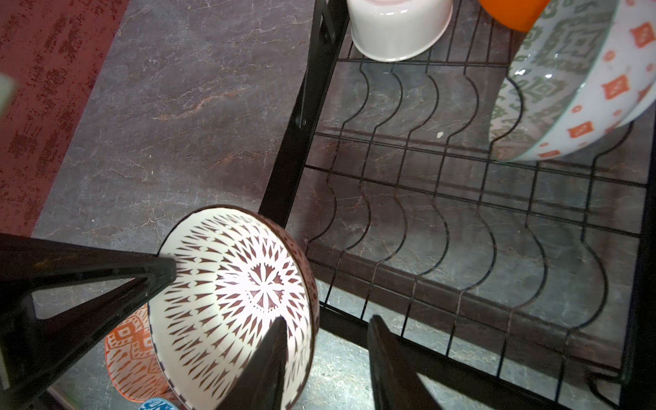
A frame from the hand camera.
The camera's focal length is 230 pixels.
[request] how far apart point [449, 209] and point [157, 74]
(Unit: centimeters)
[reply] 51.5 cm.
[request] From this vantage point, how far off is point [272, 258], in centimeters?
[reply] 15.8 cm.
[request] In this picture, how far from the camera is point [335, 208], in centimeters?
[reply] 26.2 cm.
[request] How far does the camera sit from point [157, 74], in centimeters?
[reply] 41.7 cm.
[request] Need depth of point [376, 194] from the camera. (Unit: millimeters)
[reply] 252 mm.
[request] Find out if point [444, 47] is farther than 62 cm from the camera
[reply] No.
